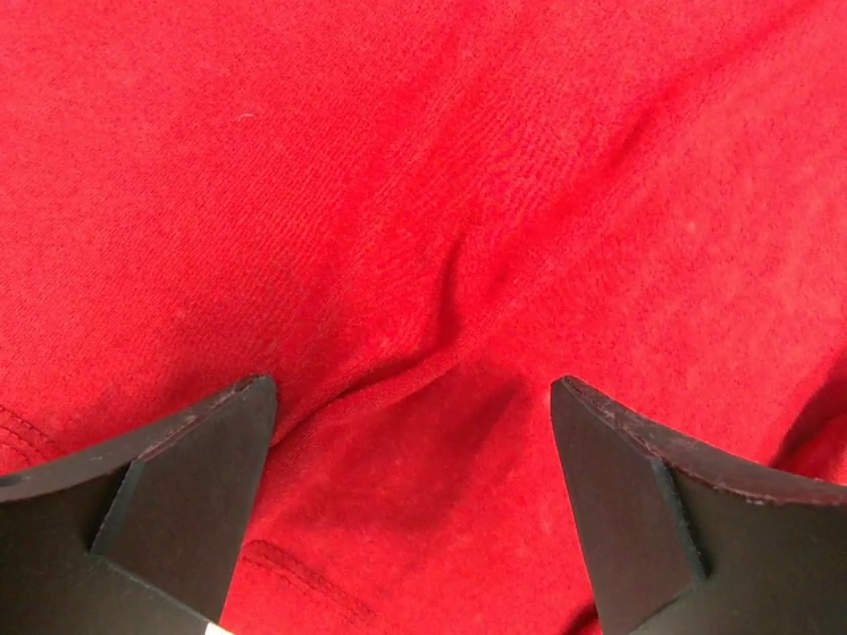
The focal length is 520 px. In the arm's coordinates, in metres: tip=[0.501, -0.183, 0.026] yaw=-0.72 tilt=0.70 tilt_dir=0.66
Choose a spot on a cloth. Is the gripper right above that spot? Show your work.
Cloth: pixel (418, 212)
Where the gripper would land: (406, 380)
Error right in the picture ≈ 0.005 m
Error up in the picture ≈ 0.048 m
Picture right, in the arm's axes = (cos(yaw), sin(yaw)) = (cos(-0.72), sin(-0.72)) = (0.752, -0.659)
Picture up, in the arm's axes = (-sin(yaw), cos(yaw)) = (0.659, 0.752)
Move = error right * picture right + error up * picture up = 0.005 * (0.752, -0.659) + 0.048 * (0.659, 0.752) = (0.035, 0.033) m
New position = tip + move = (0.501, -0.183) + (0.035, 0.033) = (0.536, -0.150) m
Length of the move = sqrt(0.035^2 + 0.033^2) = 0.048 m
Lined up (within 0.02 m)? 0.048 >= 0.02, so no
